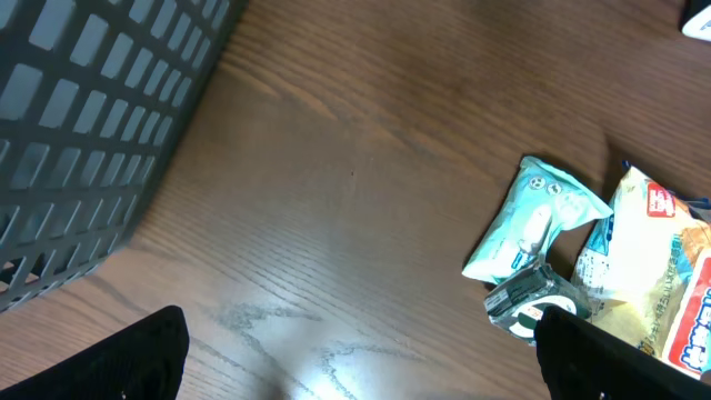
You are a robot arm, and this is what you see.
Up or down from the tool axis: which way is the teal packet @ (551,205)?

Down.

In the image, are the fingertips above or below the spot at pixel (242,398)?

Above.

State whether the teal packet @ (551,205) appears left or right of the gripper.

Right.

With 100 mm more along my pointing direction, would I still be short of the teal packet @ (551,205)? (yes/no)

Yes.

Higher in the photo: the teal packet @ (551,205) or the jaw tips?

The teal packet @ (551,205).

